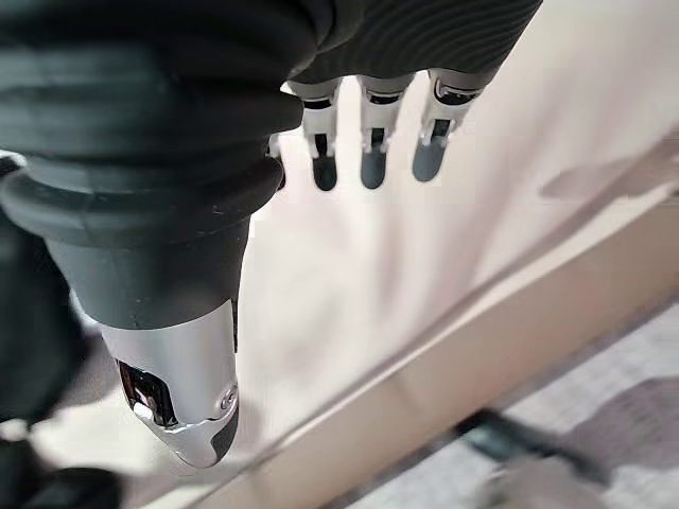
Of the spot at pixel <159, 285> and the spot at pixel <581, 441>, which has the smaller depth?
[1] the spot at pixel <581, 441>
[2] the spot at pixel <159, 285>
[2] the spot at pixel <159, 285>
Is the spot at pixel <127, 70> nearer to the camera than the spot at pixel <416, 353>, or the other way round?
[1] the spot at pixel <416, 353>
[2] the spot at pixel <127, 70>
[2] the spot at pixel <127, 70>
Report the depth value at the spot at pixel <518, 259>.
[1] 191 mm
[2] 326 mm
[2] 326 mm
Tell me how far into the scene the spot at pixel <377, 302> sits, measured from the camera.
[1] 286 mm
[2] 436 mm
[1] 286 mm
Compute the depth of the spot at pixel <387, 335> in camera coordinates.
[1] 571 mm
[2] 171 mm
[3] 93 mm
[4] 312 mm
[4] 312 mm
The spot at pixel <416, 353> is how far from the spot at pixel <159, 285>?
[1] 344 mm
[2] 238 mm
[3] 165 mm
[4] 496 mm
[1] 344 mm
